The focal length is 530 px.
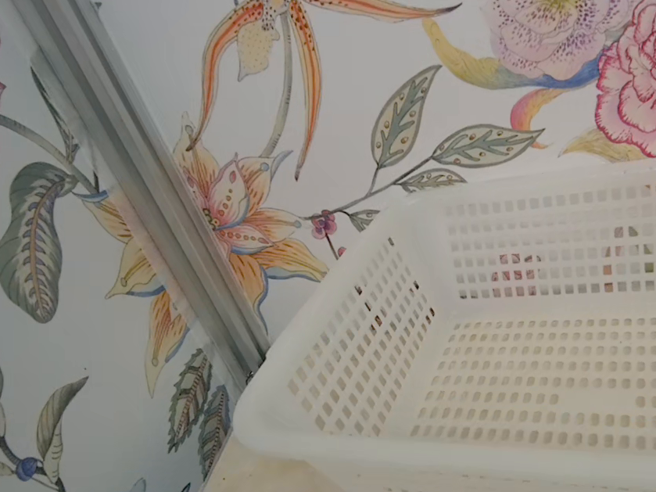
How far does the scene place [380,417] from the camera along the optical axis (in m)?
0.361

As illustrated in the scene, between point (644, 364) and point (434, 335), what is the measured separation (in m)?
0.170

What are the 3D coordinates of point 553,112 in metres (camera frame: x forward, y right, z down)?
(0.391, 0.176, -0.098)

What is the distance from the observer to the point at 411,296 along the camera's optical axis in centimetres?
42.9

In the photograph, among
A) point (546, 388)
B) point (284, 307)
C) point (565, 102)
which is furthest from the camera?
point (284, 307)

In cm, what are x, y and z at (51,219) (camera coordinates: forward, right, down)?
(42.5, -18.2, -1.4)

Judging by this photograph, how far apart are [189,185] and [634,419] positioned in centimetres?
40.4

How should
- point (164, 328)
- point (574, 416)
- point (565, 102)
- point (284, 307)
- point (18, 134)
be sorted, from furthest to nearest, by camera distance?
point (284, 307) > point (164, 328) > point (18, 134) > point (565, 102) > point (574, 416)

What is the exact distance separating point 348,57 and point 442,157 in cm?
10.1

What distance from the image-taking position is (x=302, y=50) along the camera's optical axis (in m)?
0.427

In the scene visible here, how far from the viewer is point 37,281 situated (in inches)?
15.95

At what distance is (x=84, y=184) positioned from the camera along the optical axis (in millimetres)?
457

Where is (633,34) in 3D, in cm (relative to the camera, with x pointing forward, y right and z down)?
(35.1, 22.0, -14.5)

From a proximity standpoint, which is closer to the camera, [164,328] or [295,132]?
[295,132]

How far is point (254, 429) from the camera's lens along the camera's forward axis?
0.272 meters

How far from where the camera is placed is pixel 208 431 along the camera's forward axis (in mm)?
515

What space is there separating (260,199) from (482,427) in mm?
272

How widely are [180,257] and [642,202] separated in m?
0.391

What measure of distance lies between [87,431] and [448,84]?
349 millimetres

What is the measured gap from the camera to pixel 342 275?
0.373m

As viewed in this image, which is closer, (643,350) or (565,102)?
(643,350)

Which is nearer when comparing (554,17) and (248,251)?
(554,17)

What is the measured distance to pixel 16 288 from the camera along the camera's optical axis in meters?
0.392
